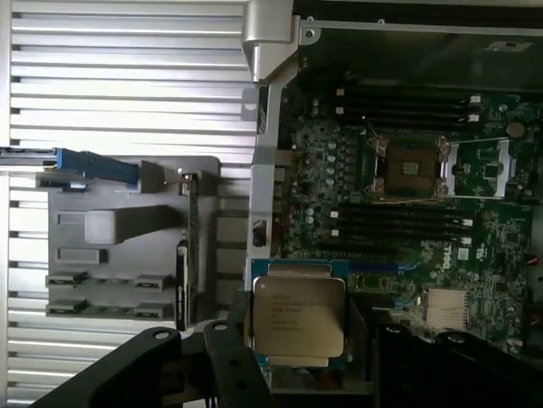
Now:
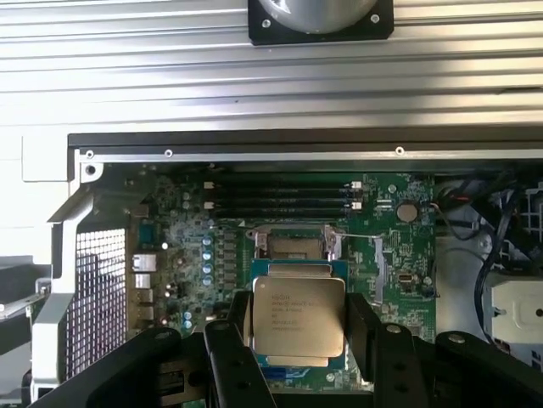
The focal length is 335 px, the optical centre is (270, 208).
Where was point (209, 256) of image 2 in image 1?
[334, 158]
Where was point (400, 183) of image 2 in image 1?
[510, 103]
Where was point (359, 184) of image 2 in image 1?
[478, 98]
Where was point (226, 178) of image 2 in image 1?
[354, 89]
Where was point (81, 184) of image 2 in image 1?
[299, 46]
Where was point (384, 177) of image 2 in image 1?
[497, 96]
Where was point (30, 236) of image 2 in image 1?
[154, 138]
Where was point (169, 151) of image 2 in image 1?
[381, 20]
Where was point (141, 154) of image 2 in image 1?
[356, 22]
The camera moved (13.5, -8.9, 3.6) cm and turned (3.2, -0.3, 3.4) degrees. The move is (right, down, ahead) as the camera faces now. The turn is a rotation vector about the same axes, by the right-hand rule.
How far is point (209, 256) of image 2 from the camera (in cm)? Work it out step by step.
In image 1: (334, 158)
Lens distortion: small
Without the rotation = (334, 158) rotated by (-3.2, 0.3, -3.4) degrees = (333, 173)
Disparity in x = 333 − 209 = 124 px
Pixels from centre = 333 − 270 = 63 px
Depth = (focal length × move right − pixels from centre × move ahead) ÷ disparity = (335 × 13.5 − 63 × 3.6) ÷ 124 = (4522.5 − 226.8) ÷ 124 = 4295.7 ÷ 124 = 34.6 cm
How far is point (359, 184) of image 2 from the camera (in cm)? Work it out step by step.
In image 1: (478, 98)
Lens distortion: small
Without the rotation = (478, 98) rotated by (-3.2, 0.3, -3.4) degrees = (471, 106)
Disparity in x = 471 − 359 = 112 px
Pixels from centre = 471 − 270 = 201 px
Depth = (focal length × move right − pixels from centre × move ahead) ÷ disparity = (335 × 13.5 − 201 × 3.6) ÷ 112 = (4522.5 − 723.6) ÷ 112 = 3798.9 ÷ 112 = 33.9 cm
